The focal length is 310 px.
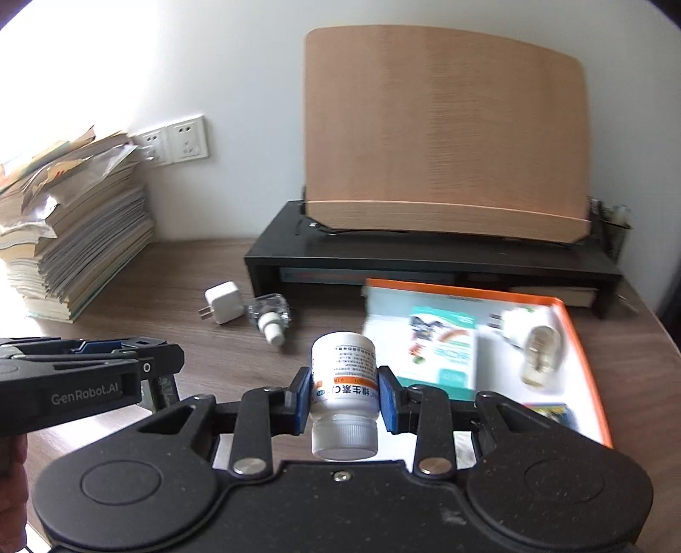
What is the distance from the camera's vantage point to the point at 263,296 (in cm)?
37.7

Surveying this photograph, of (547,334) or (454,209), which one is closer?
(547,334)

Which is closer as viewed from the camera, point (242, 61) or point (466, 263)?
point (466, 263)

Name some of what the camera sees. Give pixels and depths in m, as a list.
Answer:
- black riser shelf [426, 255]: 0.343 m
- white plug adapter [515, 326]: 0.295 m
- teal box [443, 340]: 0.290 m
- white pill bottle [344, 396]: 0.119 m
- orange-rimmed tray [491, 365]: 0.296 m
- curved wooden panel [447, 128]: 0.329 m

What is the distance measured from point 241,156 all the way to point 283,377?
0.399 m

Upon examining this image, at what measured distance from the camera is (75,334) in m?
0.370

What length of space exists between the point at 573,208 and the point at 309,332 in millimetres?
386

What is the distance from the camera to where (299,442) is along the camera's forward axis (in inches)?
9.83

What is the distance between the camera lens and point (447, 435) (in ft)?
0.221

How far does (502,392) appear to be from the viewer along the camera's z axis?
0.267 m

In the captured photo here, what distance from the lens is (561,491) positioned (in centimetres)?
4.0

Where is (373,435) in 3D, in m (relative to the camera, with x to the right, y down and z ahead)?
(0.012, 0.053, 0.116)

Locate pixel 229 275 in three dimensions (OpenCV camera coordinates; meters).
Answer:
(-0.177, -0.036, 0.475)

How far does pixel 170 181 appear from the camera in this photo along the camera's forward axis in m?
0.540

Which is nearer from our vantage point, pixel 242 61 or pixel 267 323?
pixel 267 323

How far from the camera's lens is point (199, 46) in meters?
0.381

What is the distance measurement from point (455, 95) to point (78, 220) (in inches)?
24.05

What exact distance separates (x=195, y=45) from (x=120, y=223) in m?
0.368
